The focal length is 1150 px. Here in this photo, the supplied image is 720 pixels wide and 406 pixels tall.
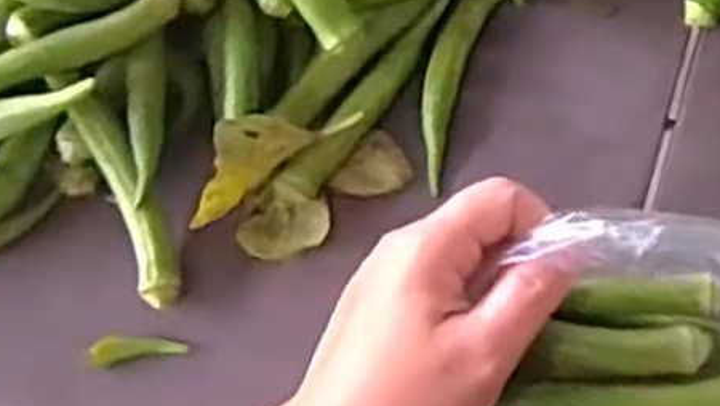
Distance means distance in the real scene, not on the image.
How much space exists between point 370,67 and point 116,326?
0.16 m

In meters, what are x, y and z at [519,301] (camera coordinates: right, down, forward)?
(0.057, 0.035, 0.408)

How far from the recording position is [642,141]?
50.0cm

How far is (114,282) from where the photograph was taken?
19.85 inches

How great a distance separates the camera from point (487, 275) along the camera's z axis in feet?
1.38

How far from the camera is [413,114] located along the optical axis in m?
0.52

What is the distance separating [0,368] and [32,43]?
14.1 cm

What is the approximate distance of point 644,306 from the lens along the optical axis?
0.44 metres

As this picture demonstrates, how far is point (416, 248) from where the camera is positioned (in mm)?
417

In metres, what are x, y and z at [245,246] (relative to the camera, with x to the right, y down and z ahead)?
(-0.048, 0.018, 0.500)

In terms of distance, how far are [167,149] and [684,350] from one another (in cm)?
23.9

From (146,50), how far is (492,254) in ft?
0.58

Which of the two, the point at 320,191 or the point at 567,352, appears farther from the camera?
the point at 320,191

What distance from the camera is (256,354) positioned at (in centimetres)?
49.8

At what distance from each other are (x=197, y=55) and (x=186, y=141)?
39 millimetres

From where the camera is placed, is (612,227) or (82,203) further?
(82,203)

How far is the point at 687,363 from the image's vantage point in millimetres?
433

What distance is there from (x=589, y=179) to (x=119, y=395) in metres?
0.22

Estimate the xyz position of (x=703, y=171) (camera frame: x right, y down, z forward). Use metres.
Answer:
(0.152, -0.014, 0.498)

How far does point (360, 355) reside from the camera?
1.360 feet
